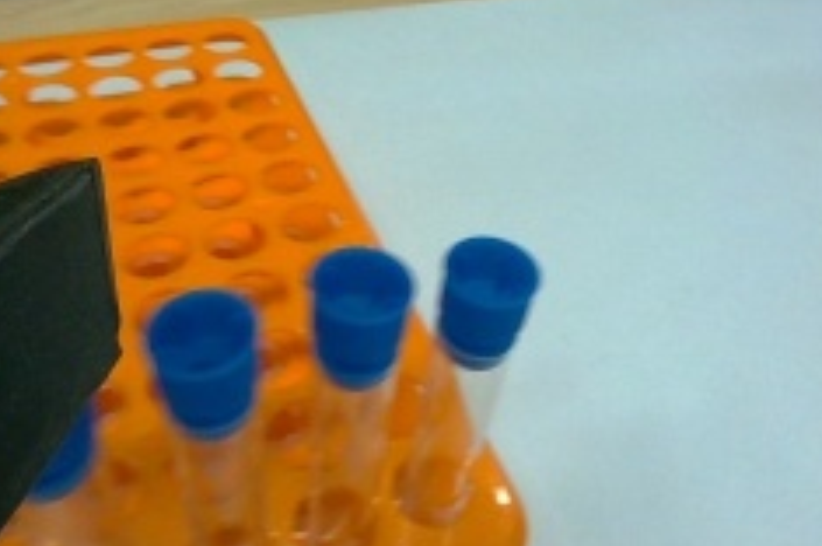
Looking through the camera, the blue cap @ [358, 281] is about 12 cm away.
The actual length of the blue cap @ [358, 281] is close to 2 cm.
